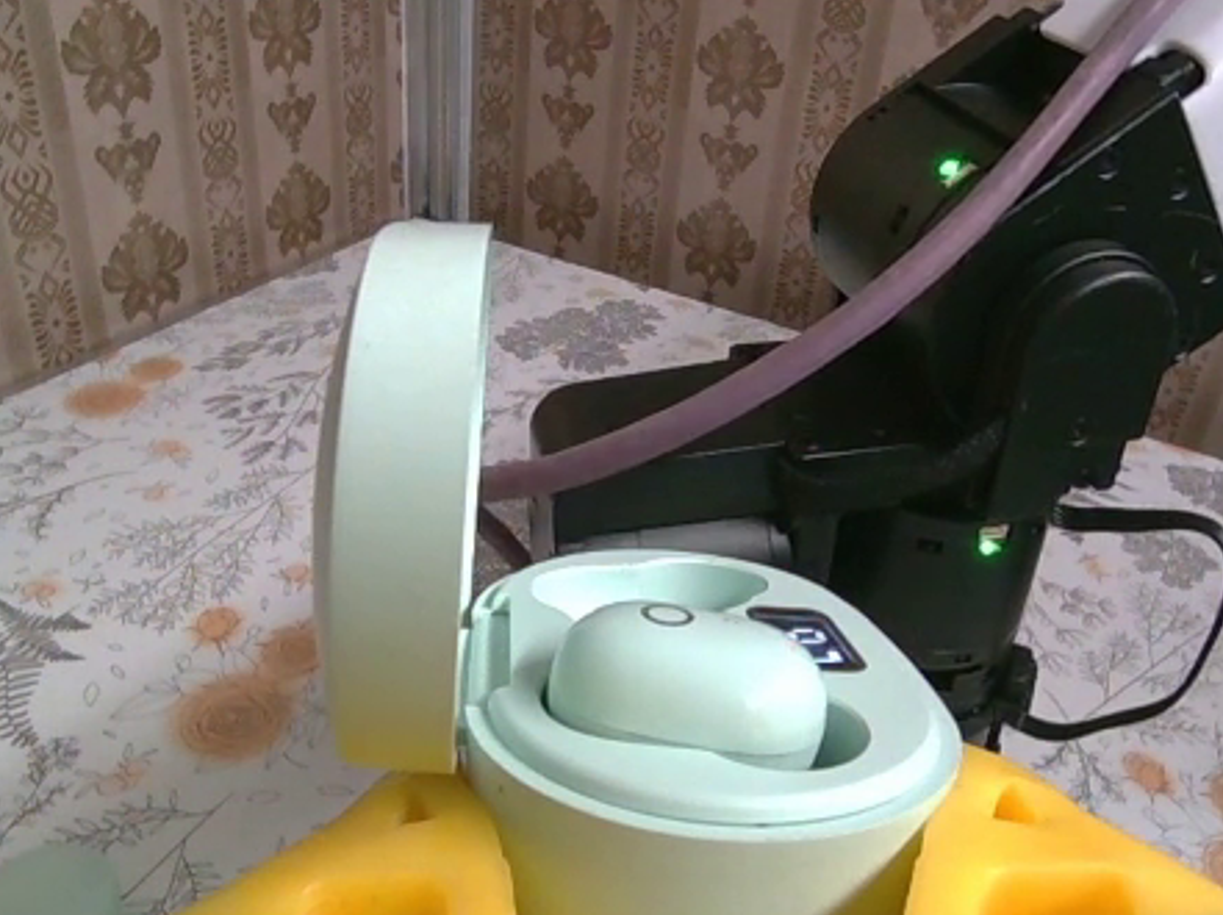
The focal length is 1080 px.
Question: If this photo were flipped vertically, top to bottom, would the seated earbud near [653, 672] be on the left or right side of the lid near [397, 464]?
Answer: right

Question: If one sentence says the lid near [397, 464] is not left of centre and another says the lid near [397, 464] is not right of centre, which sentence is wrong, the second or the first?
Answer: the first

